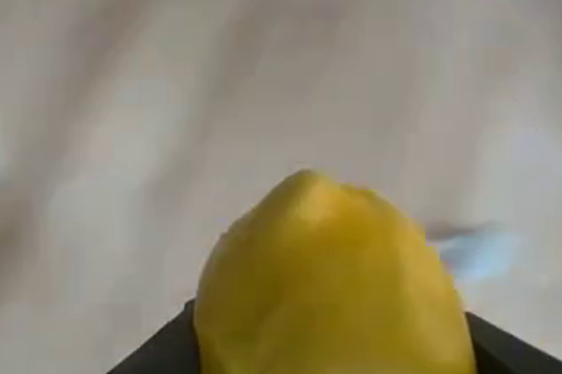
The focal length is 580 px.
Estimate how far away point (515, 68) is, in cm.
39.3
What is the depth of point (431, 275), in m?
0.085
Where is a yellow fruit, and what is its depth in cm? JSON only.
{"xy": [328, 314], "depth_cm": 7.7}
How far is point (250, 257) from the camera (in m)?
0.083
